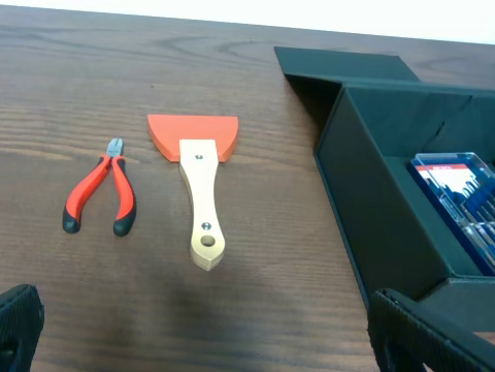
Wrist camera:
<question>Would the left arm have the shorter reach to the pliers located at (111,158), if arms stood at the photo's left and right edges?
(A) no (B) yes</question>
<answer>B</answer>
<question>As the camera sees it, are both 'the gripper isn't right of the pliers located at (111,158)' and 'the pliers located at (111,158) isn't left of the gripper' true?
(A) yes (B) no</question>
<answer>B</answer>
